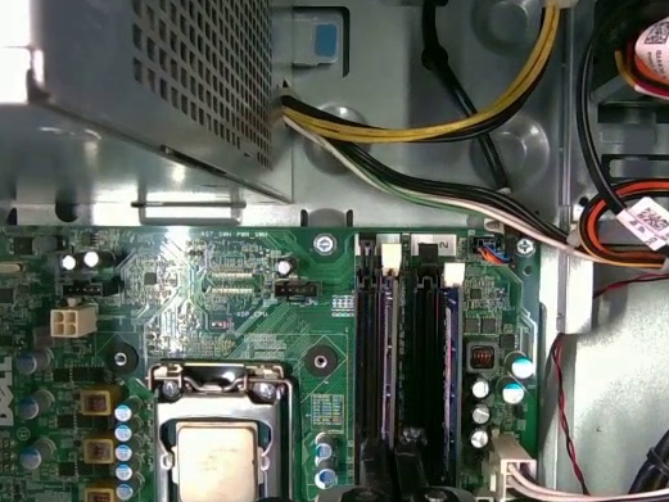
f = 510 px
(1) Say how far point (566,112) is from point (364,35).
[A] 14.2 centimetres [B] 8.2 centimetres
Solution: B
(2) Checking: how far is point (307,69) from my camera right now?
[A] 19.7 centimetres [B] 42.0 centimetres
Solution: A
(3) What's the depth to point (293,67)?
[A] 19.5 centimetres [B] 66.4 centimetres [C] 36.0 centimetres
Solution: A
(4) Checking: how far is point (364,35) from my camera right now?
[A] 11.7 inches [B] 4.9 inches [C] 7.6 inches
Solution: C
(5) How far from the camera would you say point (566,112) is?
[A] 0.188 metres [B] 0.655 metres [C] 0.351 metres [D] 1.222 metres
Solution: A
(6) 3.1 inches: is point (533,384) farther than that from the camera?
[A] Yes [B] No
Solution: A
